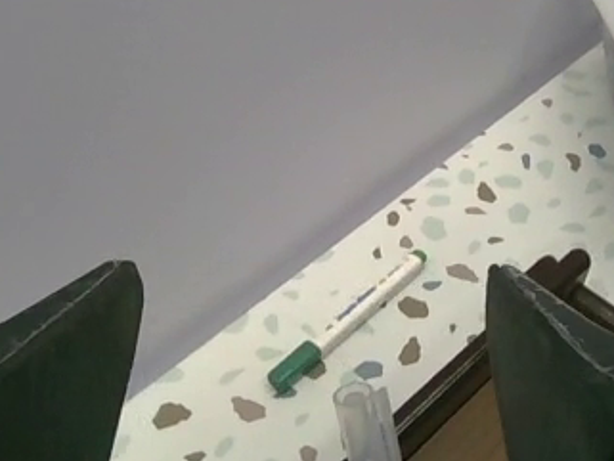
camera to point [595, 111] distance pls Answer: about 0.556 m
As seen in the photo, which lies farther from the camera: point [119, 316] or point [419, 261]? Answer: point [419, 261]
Tell me the distance from the viewpoint to point [574, 12]. Answer: about 0.590 m
How far off is point [79, 152] from whoever took this picture? Answer: about 0.328 m
between point [209, 301] and point [159, 69] which is further from camera Answer: point [209, 301]
How distant is point [419, 261] from point [79, 152]? Answer: about 0.222 m
